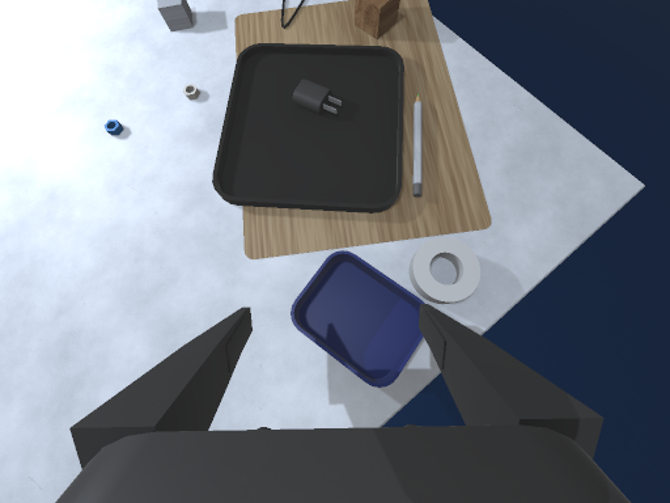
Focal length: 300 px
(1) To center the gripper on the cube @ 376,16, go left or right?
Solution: right
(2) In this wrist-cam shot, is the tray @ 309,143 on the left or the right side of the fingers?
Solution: left
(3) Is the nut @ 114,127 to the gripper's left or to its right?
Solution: left
